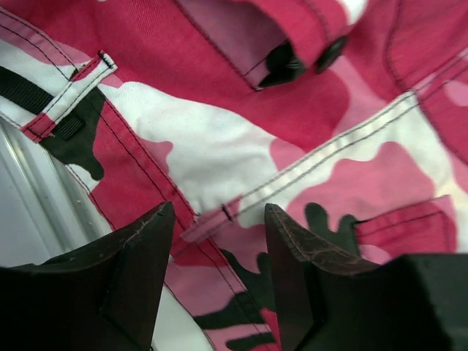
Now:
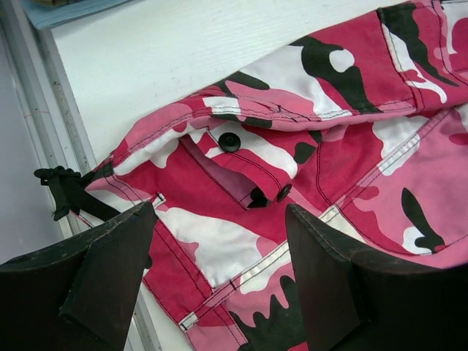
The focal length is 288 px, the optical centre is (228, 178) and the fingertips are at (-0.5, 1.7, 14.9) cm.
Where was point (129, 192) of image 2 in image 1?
[49, 49]
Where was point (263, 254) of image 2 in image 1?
[280, 166]
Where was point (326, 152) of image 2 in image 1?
out of view
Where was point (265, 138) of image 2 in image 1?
out of view
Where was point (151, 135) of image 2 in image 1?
out of view
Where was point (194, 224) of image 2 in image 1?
[165, 111]
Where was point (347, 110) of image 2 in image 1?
out of view
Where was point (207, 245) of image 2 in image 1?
[187, 147]
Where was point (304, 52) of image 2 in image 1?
out of view
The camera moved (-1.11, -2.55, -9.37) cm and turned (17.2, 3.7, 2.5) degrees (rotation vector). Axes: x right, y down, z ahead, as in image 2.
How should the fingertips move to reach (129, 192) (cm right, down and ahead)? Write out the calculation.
Match in image 1: (49, 49)
Lens distortion: small
Without the rotation = (49, 49) rotated by (-17.2, -3.7, -2.5) degrees = (34, 148)
Parallax in x = 34 - 129 = -95 px
Pixels from centre = 34 - 228 = -194 px
Depth = (focal length × move right - pixels from centre × move ahead) / parallax = (288 × (-1.11) - (-194) × (-9.37)) / (-95) = (-319.68 - 1817.78) / (-95) = -2137.46 / (-95) = 22.5 cm
Right of the camera = (x - centre x) × depth / focal length = (129 - 228) × 22.5 / 288 = -7.7 cm
Down from the camera = (y - centre y) × depth / focal length = (192 - 178) × 22.5 / 288 = 1.1 cm
Offset = (right, down, depth) - fingertips = (-7.7, 1.1, 22.5) - (-0.5, 1.7, 14.9) = (-7.2, -0.6, 7.6) cm
Between the fingers? no
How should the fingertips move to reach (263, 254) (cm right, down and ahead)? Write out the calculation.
Match in image 1: (280, 166)
Lens distortion: small
Without the rotation = (280, 166) rotated by (-17.2, -3.7, -2.5) degrees = (264, 252)
Parallax in y = 252 - 254 = -2 px, too small to triangulate
Depth by eye ≈ 22.9 cm
Right of the camera = (x - centre x) × depth / focal length = (263 - 228) × 22.9 / 288 = 2.8 cm
Down from the camera = (y - centre y) × depth / focal length = (254 - 178) × 22.9 / 288 = 6.0 cm
Offset = (right, down, depth) - fingertips = (2.8, 6.0, 22.9) - (-0.5, 1.7, 14.9) = (3.3, 4.3, 8.0) cm
Between the fingers? no
